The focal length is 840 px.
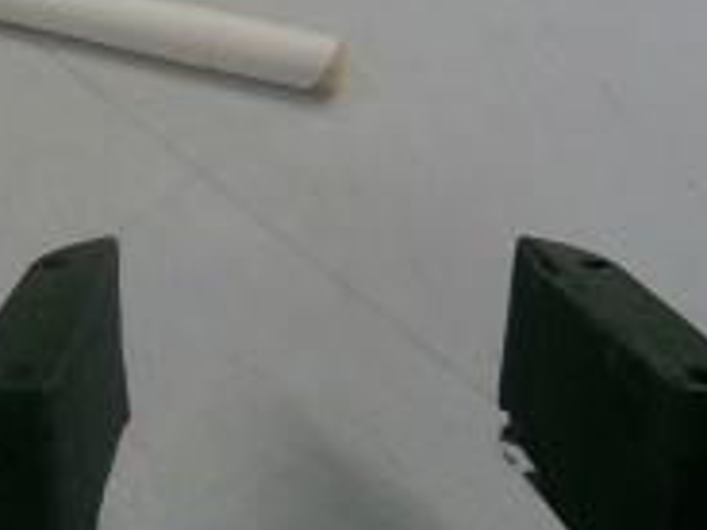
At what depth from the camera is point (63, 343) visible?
0.246 feet

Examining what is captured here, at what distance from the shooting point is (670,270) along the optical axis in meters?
0.173

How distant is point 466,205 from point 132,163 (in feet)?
0.227

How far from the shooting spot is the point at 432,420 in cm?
14.5

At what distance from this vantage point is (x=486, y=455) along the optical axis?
0.143m

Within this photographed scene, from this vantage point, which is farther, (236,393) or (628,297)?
(236,393)

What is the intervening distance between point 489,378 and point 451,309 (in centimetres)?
1.5

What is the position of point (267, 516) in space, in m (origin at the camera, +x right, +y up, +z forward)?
(-0.014, -0.039, 0.130)

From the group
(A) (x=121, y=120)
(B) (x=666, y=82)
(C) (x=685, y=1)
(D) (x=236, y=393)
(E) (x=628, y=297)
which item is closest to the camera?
(E) (x=628, y=297)

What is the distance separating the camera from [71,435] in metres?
0.073

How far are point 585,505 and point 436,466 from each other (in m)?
0.054

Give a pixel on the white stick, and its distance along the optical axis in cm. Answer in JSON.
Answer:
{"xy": [44, 1], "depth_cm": 18.0}

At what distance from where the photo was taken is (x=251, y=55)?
0.181 m

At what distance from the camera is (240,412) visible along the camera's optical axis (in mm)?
140

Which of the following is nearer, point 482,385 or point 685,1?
point 482,385

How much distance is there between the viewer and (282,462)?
136 mm

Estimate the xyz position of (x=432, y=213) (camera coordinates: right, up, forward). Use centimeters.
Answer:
(1.5, 1.1, 17.3)

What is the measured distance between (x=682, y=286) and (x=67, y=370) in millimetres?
133
